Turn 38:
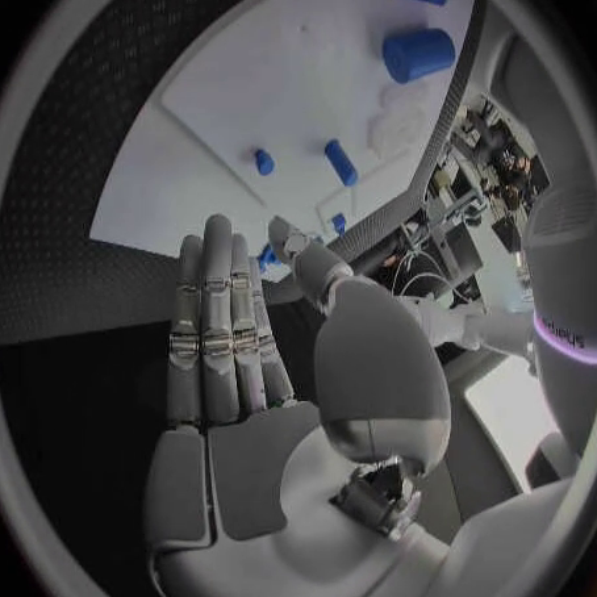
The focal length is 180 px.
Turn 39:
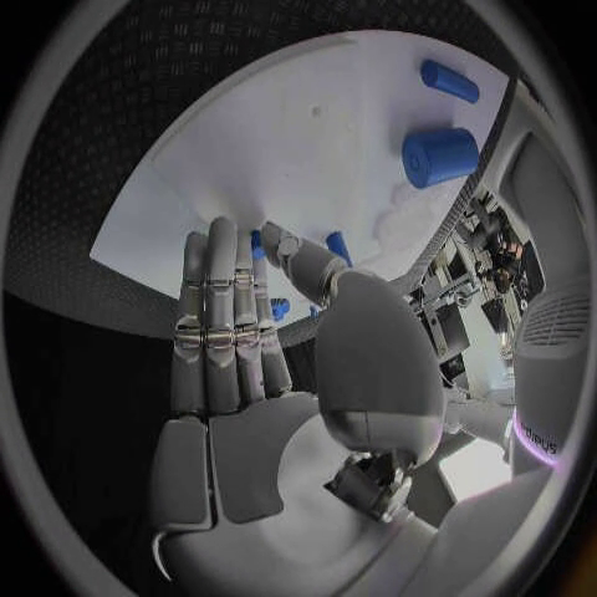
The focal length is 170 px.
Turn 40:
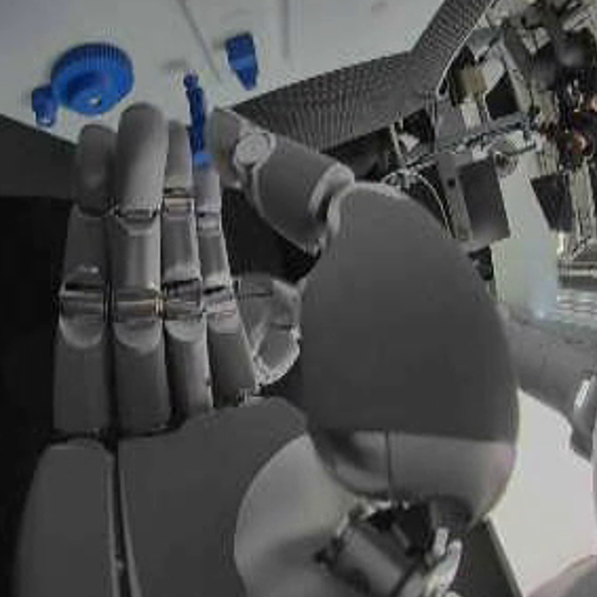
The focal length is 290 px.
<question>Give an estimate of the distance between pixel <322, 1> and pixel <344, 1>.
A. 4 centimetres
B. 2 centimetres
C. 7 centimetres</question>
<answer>B.</answer>
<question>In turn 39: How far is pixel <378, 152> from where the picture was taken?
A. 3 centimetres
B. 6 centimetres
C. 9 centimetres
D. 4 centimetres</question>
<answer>C.</answer>
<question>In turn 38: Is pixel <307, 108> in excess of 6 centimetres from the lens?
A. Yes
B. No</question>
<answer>A.</answer>
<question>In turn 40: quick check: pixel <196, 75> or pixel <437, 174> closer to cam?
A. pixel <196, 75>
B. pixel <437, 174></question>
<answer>A.</answer>
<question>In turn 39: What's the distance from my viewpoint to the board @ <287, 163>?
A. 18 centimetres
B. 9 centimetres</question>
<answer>B.</answer>
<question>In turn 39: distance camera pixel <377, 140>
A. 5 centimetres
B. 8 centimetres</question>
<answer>B.</answer>
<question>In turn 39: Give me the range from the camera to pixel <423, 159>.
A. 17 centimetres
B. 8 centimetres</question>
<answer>B.</answer>
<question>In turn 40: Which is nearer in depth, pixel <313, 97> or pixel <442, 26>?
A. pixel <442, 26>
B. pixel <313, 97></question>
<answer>A.</answer>
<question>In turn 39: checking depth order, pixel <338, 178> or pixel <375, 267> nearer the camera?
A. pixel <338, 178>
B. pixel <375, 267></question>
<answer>A.</answer>
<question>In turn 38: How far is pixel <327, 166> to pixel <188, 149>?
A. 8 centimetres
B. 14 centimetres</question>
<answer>B.</answer>
